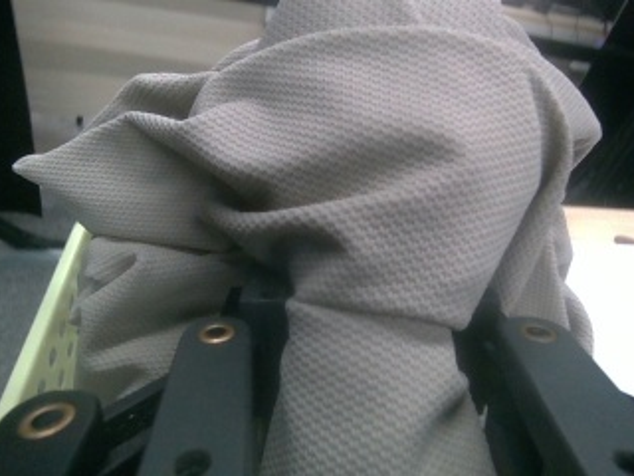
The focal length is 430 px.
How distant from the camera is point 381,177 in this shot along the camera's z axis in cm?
7.3

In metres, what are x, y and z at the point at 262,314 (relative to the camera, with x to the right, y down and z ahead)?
(-0.010, 0.013, 0.076)

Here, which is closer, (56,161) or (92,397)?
(92,397)

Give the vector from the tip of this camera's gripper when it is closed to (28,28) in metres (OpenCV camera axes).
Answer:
(-0.764, -0.556, 0.995)

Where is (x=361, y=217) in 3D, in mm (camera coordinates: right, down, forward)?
(7, -3, 70)

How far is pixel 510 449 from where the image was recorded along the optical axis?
0.07 meters

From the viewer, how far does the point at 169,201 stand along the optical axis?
0.289 ft

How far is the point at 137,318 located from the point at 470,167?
7.2 centimetres

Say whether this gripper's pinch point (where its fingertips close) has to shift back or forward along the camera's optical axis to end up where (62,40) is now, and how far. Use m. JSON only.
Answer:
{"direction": "forward", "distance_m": 1.029}

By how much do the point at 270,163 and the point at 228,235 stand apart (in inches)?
0.64

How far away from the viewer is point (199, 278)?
88 millimetres

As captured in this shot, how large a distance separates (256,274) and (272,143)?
2.6 centimetres

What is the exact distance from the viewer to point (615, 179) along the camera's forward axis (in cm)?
144.3

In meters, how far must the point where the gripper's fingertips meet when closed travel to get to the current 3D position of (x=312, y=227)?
0.04

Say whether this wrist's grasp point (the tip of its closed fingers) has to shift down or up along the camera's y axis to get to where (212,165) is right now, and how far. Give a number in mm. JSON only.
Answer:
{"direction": "up", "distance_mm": 21}

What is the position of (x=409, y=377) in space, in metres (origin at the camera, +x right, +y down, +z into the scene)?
(0.015, 0.022, 0.068)

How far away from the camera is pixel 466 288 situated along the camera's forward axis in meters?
0.07

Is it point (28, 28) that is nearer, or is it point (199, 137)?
point (199, 137)

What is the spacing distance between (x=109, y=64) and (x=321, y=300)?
4.502 feet

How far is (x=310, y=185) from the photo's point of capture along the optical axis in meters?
0.07

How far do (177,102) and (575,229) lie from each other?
560mm

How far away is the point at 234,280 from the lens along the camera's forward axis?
0.09 m

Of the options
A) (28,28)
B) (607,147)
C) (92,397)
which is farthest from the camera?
(607,147)

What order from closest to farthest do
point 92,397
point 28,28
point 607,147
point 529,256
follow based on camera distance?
point 92,397
point 529,256
point 28,28
point 607,147

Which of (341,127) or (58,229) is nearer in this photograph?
(341,127)

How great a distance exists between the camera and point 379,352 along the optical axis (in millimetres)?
69
